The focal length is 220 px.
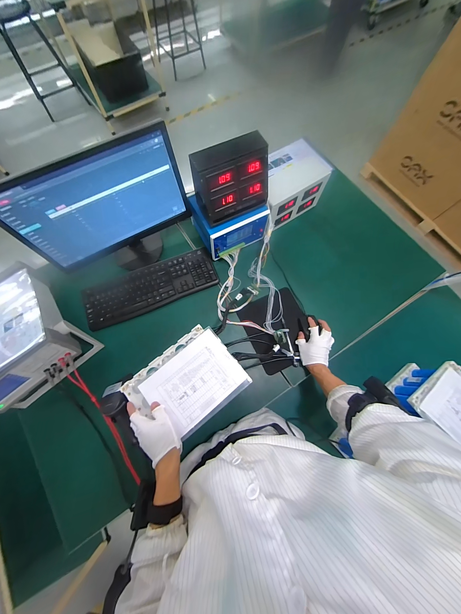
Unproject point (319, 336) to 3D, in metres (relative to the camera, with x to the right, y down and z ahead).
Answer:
(0.266, 0.088, 0.644)

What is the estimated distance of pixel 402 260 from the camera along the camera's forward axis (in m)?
0.750

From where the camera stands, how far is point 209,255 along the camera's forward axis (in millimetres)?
756

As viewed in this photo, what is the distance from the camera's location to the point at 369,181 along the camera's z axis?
1.728 metres

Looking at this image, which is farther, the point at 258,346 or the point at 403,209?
the point at 403,209

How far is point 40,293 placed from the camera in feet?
1.987

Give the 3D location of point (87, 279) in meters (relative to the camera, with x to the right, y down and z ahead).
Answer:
(-0.465, -0.088, 0.707)

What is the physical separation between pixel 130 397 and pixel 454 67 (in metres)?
2.039

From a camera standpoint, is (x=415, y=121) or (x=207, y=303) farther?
(x=415, y=121)

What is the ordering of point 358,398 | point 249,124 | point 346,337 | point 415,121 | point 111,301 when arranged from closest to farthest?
point 358,398 → point 111,301 → point 346,337 → point 415,121 → point 249,124

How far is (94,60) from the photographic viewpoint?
1574mm

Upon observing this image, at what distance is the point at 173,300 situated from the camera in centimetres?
72.4

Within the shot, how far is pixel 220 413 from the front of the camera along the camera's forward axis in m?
0.638

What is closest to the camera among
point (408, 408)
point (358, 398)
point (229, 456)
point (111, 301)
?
point (229, 456)

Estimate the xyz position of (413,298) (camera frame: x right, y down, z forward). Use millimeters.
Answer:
(675, -30, 798)

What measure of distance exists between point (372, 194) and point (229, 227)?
174.2 centimetres

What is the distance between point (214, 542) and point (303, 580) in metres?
0.106

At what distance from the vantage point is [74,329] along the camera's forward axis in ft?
1.942

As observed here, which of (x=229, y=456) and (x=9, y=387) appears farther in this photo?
(x=9, y=387)

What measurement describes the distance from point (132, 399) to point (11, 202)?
0.505 meters

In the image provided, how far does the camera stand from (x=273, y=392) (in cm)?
65.5

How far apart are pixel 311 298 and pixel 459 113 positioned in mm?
1391

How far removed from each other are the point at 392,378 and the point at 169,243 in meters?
0.906
